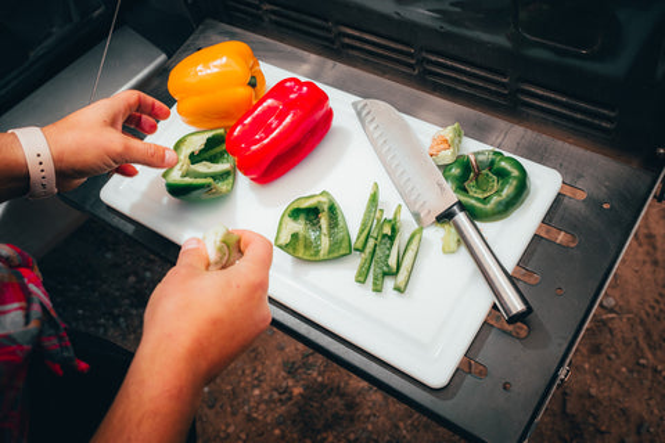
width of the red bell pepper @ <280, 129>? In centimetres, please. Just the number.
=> 7.5
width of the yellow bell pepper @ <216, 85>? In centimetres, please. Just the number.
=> 8.5
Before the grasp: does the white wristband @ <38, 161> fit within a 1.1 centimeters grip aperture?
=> No
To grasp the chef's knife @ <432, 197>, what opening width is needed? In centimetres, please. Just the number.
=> 4.5
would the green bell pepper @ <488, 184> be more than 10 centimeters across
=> No
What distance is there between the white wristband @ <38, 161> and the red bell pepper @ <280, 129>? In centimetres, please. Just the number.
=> 23.3
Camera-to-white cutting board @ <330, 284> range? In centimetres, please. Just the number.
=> 62.3
